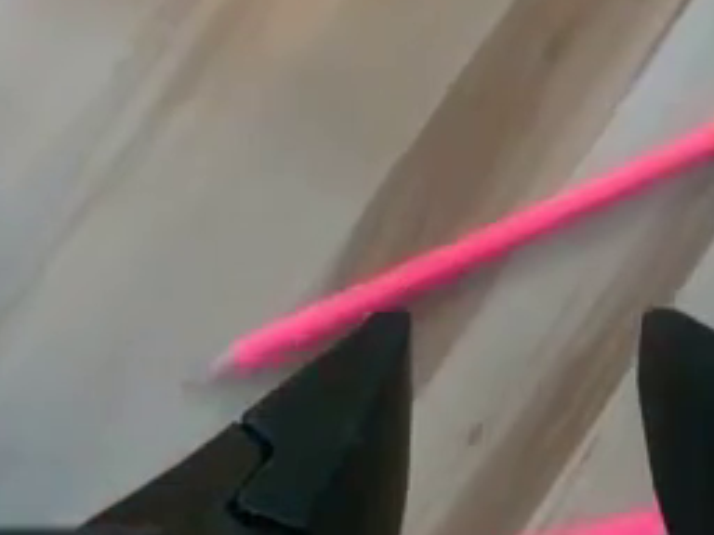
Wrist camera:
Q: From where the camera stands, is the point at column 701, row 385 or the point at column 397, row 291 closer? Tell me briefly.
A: The point at column 701, row 385, by the look of it.
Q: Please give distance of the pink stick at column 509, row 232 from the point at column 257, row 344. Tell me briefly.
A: It comes to 78 mm.
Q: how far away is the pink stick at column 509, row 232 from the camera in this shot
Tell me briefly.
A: Approximately 258 mm.
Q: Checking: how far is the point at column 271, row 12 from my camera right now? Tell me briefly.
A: Looks like 278 mm.
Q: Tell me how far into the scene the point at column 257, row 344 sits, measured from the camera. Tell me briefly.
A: 265 mm, roughly.
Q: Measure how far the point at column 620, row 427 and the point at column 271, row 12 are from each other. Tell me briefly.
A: 161 mm
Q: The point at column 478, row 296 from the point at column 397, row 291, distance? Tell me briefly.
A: About 23 mm apart.
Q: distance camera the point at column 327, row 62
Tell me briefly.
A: Around 274 mm.
